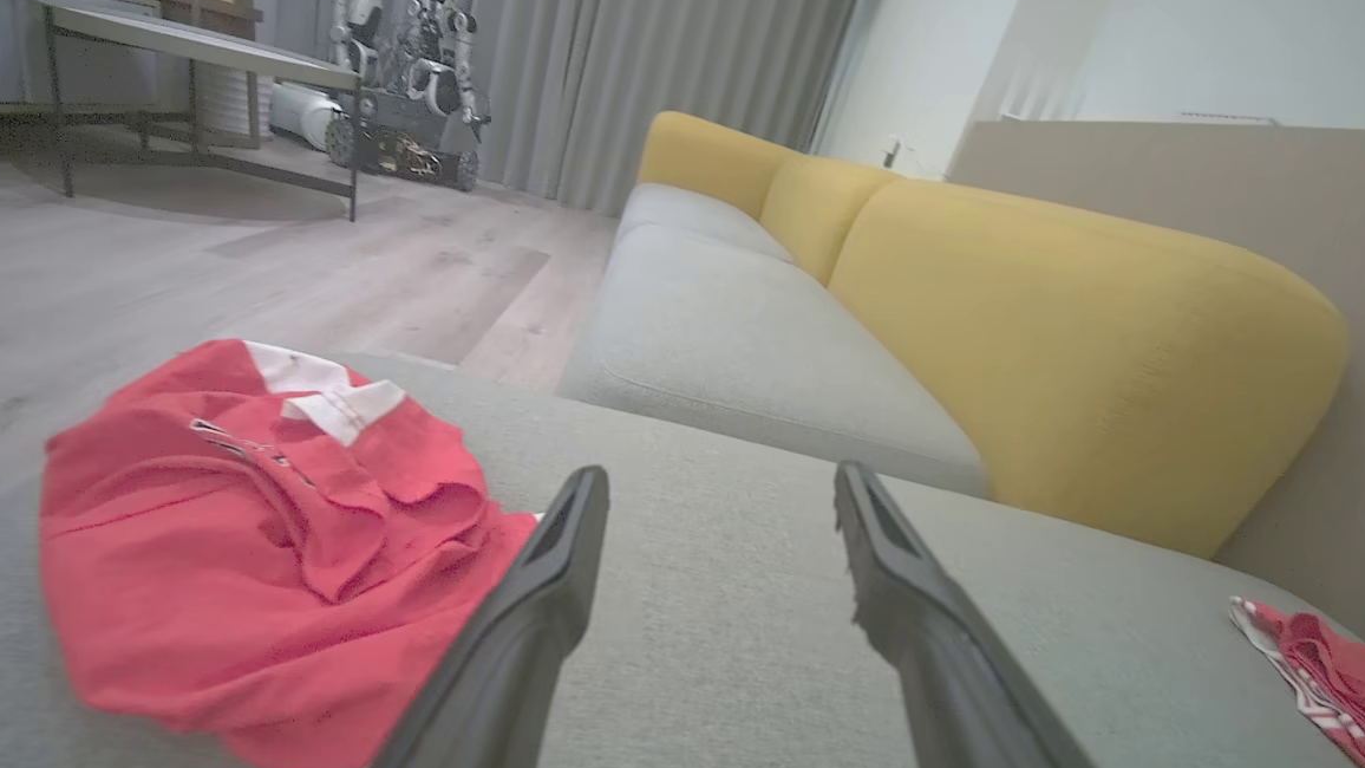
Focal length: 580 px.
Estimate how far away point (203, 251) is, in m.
1.381
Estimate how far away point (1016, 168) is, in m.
1.473
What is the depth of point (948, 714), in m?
0.063
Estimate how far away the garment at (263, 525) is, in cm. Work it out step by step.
Real size ~ 15.8 cm
Opposite edges: (135, 714), (363, 380)
Size in pixels = sqrt((363 - 135)**2 + (714 - 380)**2) = 404 px
Distance from the camera = focal length * real size / size in pixels = 580 * 15.8 / 404 = 22.7 cm
